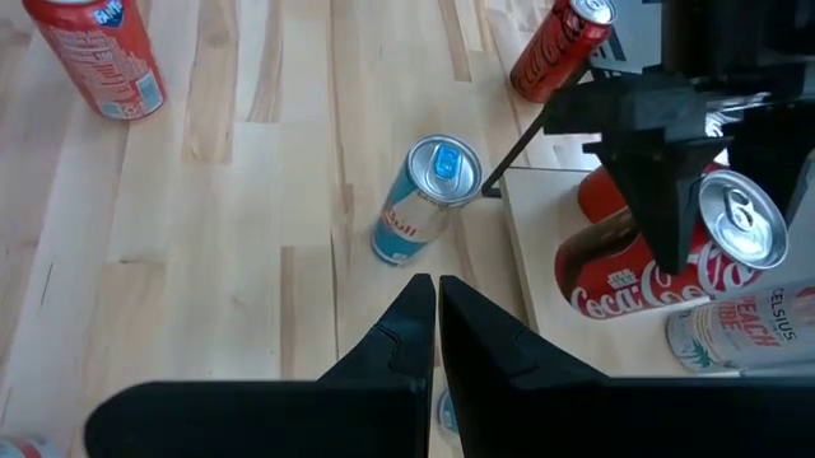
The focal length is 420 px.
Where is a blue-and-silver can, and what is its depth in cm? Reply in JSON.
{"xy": [437, 183], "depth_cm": 26.5}
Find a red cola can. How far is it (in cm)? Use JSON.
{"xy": [92, 29], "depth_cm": 28.0}
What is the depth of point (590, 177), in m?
0.388
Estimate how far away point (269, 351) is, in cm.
32.3
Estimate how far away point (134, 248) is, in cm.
32.7
